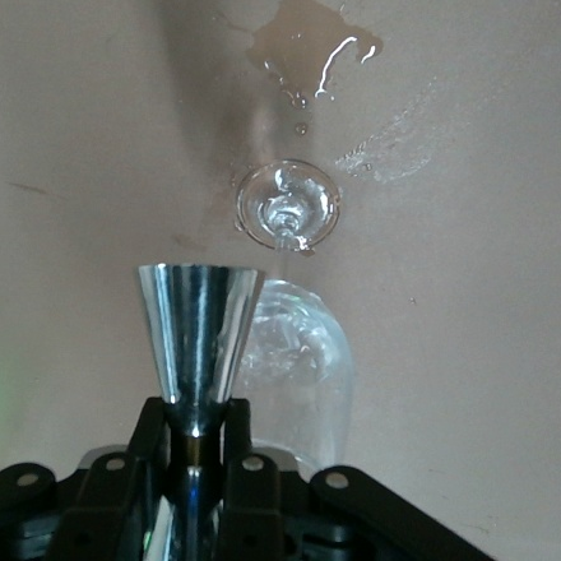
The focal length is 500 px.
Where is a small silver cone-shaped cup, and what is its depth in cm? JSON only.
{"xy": [199, 305], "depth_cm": 13.3}
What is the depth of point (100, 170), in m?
0.339
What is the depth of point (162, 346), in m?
0.139
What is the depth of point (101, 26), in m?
0.278
